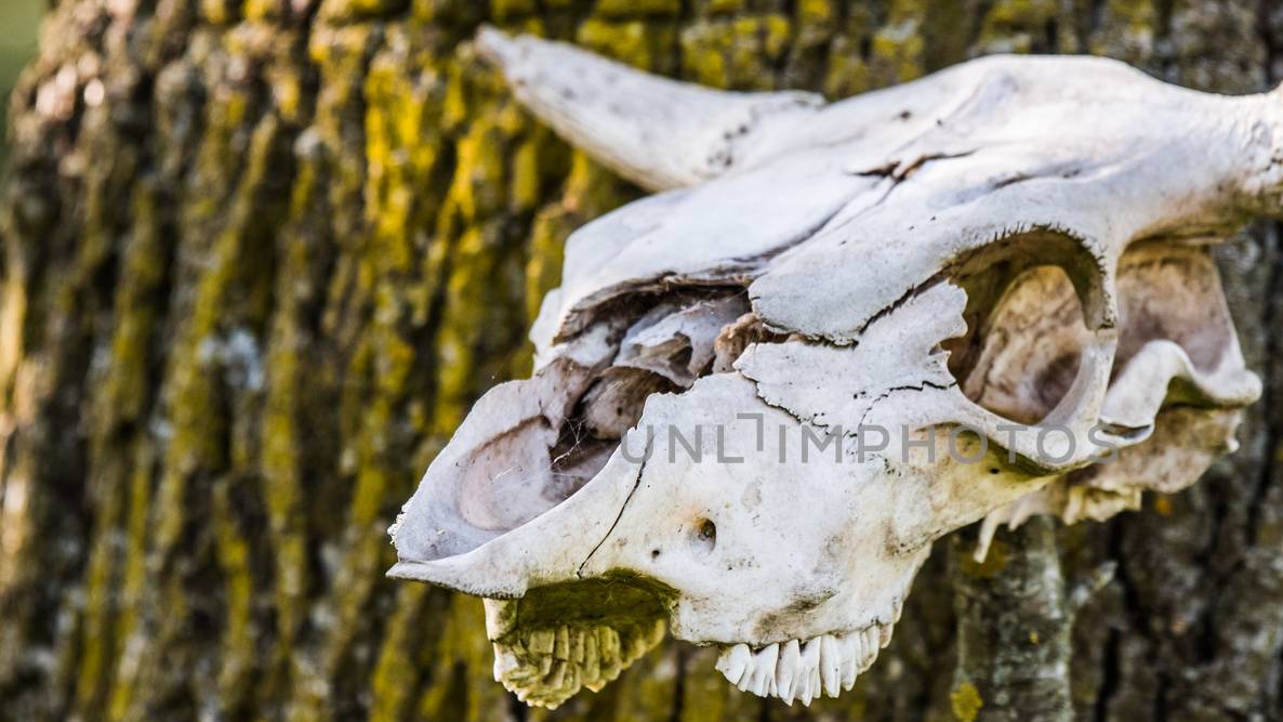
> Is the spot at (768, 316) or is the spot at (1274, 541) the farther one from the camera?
spot at (1274, 541)
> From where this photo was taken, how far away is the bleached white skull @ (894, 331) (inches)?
24.8
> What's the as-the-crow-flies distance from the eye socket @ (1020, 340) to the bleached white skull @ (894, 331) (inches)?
3.1
